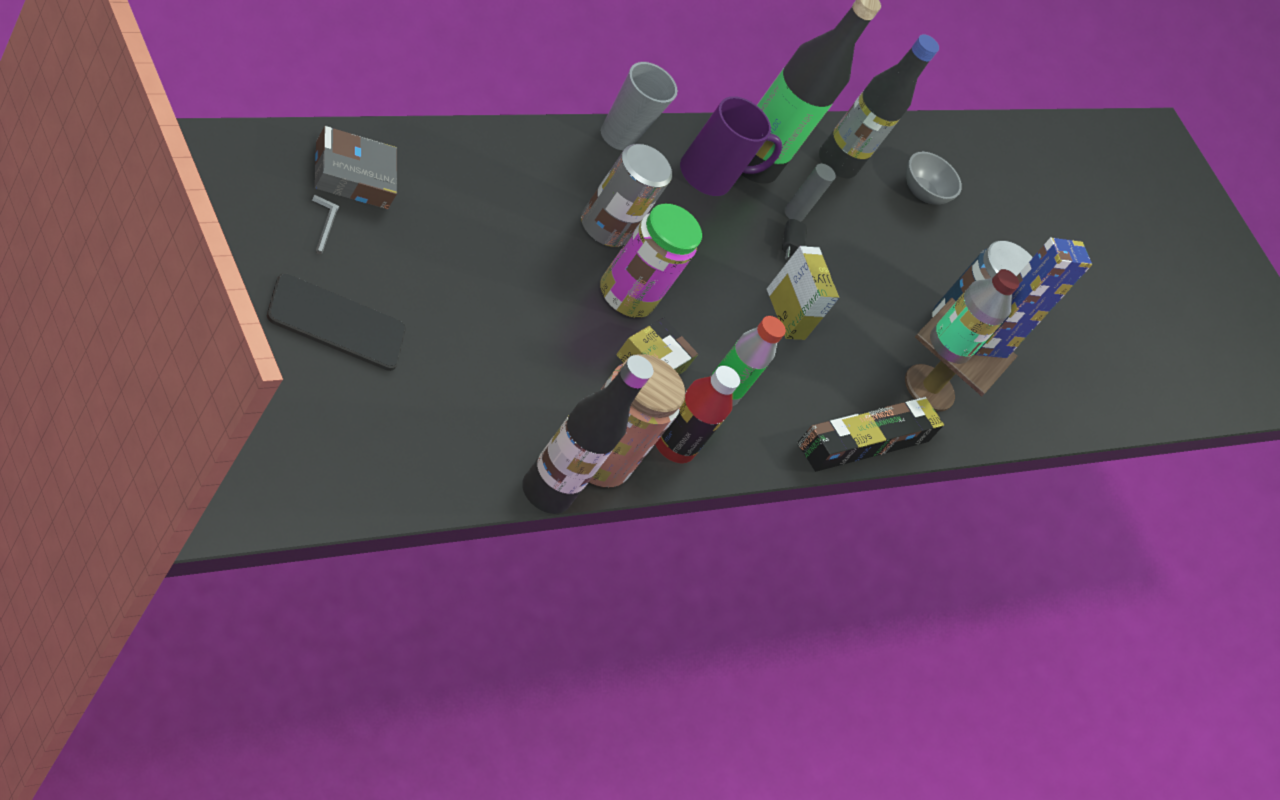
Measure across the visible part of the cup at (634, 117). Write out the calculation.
Actual span ≈ 11.4 cm
Endpoints: (619, 149), (660, 67)
Apparent span = √((660 - 619)² + (149 - 67)²) = 92 px
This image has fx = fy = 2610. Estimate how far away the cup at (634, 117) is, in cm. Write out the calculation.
Distance = focal length × actual span / apparent span = 2610 × 11.4 / 92 = 323.4 cm
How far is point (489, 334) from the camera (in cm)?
296.9
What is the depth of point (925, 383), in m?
3.248
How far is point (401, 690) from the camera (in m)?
3.581
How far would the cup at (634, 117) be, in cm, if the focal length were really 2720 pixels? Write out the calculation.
Distance = focal length × actual span / apparent span = 2720 × 11.4 / 92 = 337.0 cm
